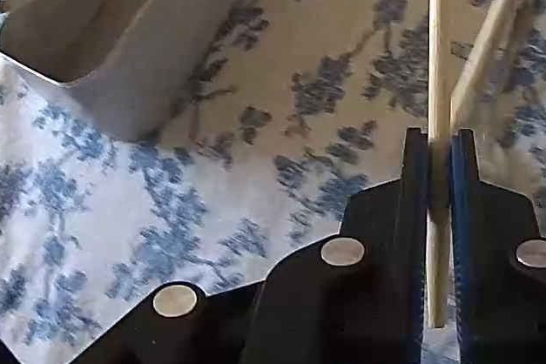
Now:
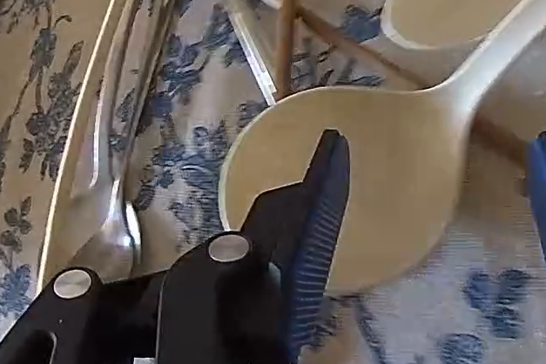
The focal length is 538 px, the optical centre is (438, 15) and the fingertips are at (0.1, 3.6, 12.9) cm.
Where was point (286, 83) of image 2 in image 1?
out of view
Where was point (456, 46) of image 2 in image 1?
out of view
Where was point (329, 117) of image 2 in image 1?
out of view
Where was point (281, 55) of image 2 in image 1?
out of view
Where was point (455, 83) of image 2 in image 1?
out of view
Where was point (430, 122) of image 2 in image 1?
out of view
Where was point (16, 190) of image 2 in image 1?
[357, 113]
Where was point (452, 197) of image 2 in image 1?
out of view
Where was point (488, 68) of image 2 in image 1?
out of view
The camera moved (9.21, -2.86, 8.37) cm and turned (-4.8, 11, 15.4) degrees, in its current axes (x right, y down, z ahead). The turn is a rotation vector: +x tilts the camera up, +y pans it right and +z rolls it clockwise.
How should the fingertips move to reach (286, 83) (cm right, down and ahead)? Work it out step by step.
Same point in image 1: out of view, so can't triangulate
Depth by eye ≈ 15.5 cm
Right of the camera = (x − centre x) × depth ÷ focal length = (286 − 438) × 15.5 ÷ 538 = -4.4 cm
Down from the camera = (y − centre y) × depth ÷ focal length = (83 − 15) × 15.5 ÷ 538 = 2.0 cm
From the fingertips = (right, down, depth) − fingertips = (-4.4, 2.0, 15.5) − (0.1, 3.6, 12.9) = (-4.5, -1.6, 2.6) cm
Is that point where the fingertips would close? no
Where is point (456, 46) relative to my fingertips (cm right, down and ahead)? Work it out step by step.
Same point in image 1: out of view, so can't triangulate
Depth by eye ≈ 14.7 cm
Right of the camera = (x − centre x) × depth ÷ focal length = (456 − 438) × 14.7 ÷ 538 = 0.5 cm
Down from the camera = (y − centre y) × depth ÷ focal length = (46 − 15) × 14.7 ÷ 538 = 0.8 cm
From the fingertips = (right, down, depth) − fingertips = (0.5, 0.8, 14.7) − (0.1, 3.6, 12.9) = (0.4, -2.8, 1.8) cm
Is that point where the fingertips would close? no
